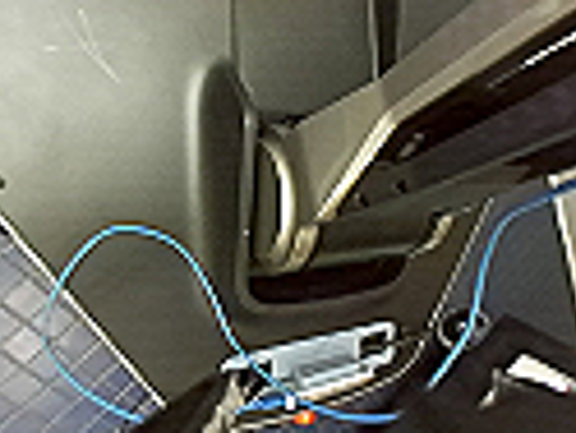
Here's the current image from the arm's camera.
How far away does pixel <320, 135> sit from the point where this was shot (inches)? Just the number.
11.5
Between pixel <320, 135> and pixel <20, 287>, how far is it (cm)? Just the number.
50.3
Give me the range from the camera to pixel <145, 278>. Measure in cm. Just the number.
33.4
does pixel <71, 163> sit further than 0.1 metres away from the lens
yes
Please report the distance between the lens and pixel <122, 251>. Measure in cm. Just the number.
32.3
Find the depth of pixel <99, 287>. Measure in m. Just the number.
0.316
